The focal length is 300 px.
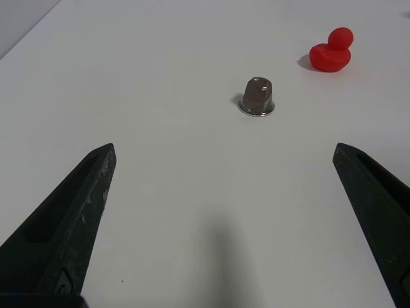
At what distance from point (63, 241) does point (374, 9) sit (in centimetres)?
68.0

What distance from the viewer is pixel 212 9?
56.2cm

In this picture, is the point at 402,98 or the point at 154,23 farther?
the point at 154,23

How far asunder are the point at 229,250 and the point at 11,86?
343 millimetres

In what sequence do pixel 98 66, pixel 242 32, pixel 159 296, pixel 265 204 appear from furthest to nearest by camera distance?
pixel 242 32, pixel 98 66, pixel 265 204, pixel 159 296

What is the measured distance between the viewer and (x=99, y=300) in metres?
0.203

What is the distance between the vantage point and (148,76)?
39.4cm

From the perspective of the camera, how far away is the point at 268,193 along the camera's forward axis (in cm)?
26.6

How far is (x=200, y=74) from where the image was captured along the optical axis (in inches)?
15.69

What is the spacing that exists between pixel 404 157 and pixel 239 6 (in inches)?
16.55

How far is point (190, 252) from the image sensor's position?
227mm

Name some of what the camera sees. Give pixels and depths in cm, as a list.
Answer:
- red toy duck (331, 51): 39.3 cm
- small metal capsule (257, 96): 32.4 cm

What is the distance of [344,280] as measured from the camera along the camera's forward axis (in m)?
0.216

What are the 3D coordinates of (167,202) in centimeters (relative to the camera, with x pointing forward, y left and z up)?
(25.7, 3.2, -4.1)

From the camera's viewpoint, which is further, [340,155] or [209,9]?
[209,9]

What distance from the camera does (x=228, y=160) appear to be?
292 millimetres

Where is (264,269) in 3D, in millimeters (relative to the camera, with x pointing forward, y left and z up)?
(219, -44, -85)

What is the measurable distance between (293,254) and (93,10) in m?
0.546
